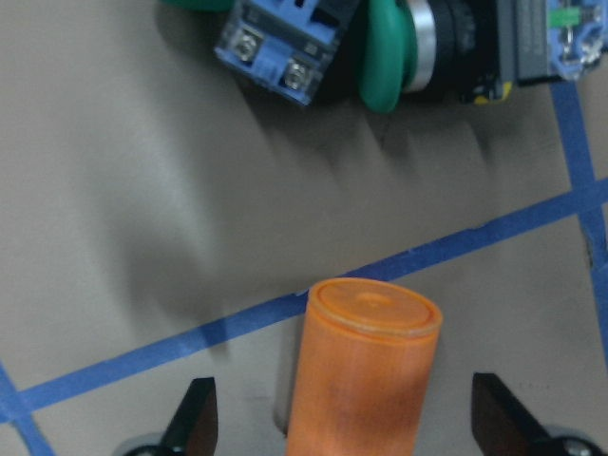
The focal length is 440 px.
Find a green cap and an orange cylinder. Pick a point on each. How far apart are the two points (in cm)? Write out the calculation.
Green cap: pixel (385, 51), depth ≈ 12.7 cm
Orange cylinder: pixel (365, 370), depth ≈ 13.7 cm
Offset in the image plane ≈ 9.5 cm
Depth offset = 13.7 - 12.7 = 1.0 cm
Straight-line distance = sqrt(offset in the image plane^2 + depth offset^2) = sqrt(9.5^2 + 1.0^2) = 9.6 cm
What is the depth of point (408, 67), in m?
0.136
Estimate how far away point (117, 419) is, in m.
0.179
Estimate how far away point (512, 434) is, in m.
0.116
